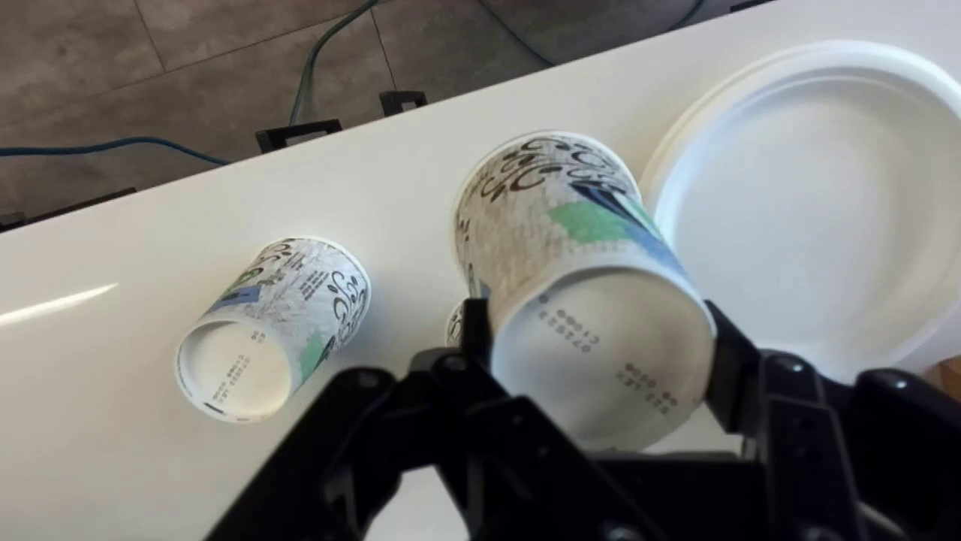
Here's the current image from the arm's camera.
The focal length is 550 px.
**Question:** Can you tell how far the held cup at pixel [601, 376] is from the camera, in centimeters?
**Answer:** Around 14.9 cm.

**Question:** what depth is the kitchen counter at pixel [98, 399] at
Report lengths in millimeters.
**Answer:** Around 418 mm.

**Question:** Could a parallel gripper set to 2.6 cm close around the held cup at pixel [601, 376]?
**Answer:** Nope.

